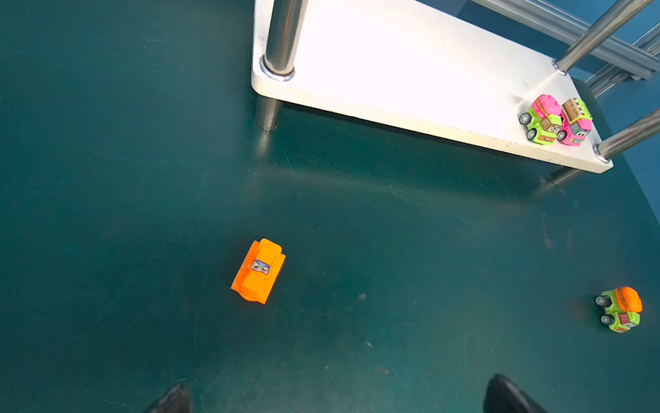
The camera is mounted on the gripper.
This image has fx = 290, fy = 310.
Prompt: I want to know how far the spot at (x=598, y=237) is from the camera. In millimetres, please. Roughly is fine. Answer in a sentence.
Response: The photo places the spot at (x=598, y=237) at a depth of 443mm.

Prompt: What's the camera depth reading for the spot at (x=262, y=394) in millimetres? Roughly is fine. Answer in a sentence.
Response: The spot at (x=262, y=394) sits 208mm from the camera.

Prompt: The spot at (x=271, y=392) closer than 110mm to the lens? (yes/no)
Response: no

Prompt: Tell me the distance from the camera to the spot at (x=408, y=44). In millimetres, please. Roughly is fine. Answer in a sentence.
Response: The photo places the spot at (x=408, y=44) at a depth of 346mm.

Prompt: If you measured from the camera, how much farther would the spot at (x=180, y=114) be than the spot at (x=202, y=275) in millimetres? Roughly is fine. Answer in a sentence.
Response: In this image, the spot at (x=180, y=114) is behind the spot at (x=202, y=275) by roughly 52mm.

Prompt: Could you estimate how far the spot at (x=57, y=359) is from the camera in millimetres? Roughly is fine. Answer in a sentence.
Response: Seen from the camera, the spot at (x=57, y=359) lies at a depth of 180mm.

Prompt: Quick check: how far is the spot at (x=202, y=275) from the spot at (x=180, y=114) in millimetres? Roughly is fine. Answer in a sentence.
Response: The spot at (x=180, y=114) lies at a distance from the spot at (x=202, y=275) of about 145mm.

